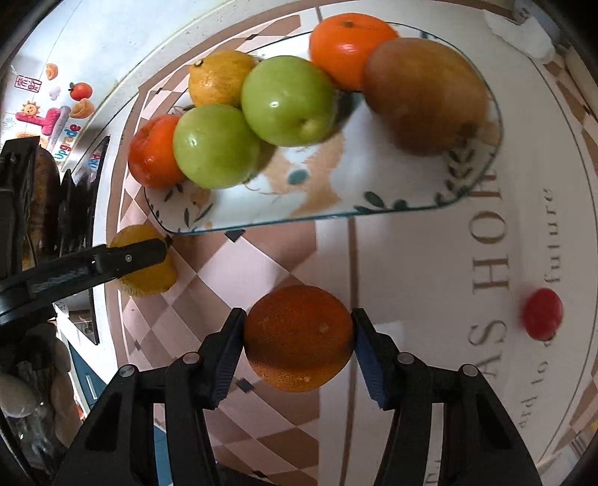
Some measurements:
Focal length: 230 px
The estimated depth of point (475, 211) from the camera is 0.104 m.
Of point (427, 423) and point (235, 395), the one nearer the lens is point (427, 423).
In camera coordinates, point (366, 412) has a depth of 0.122 m.
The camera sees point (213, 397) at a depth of 0.058 m.
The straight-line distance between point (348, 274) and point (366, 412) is 0.095 m.
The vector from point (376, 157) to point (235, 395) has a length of 0.201 m.
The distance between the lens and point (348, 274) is 0.132 m.
